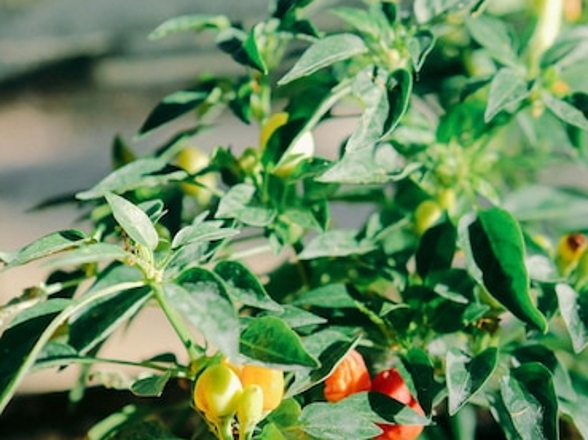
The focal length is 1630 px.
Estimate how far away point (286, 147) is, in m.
0.613
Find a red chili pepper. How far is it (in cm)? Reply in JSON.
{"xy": [403, 397], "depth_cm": 60.8}
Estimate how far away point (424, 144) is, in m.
0.658
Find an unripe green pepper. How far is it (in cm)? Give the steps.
Position in the image: (217, 392)
Edges: (212, 423), (222, 362)
Span in the image = sqrt((222 - 212)**2 + (423 - 362)**2) = 62 px
True span ~ 2.1 cm
Distance from the camera = focal length * true span / span in the image = 1630 * 2.1 / 62 = 55.2 cm
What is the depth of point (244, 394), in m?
0.556
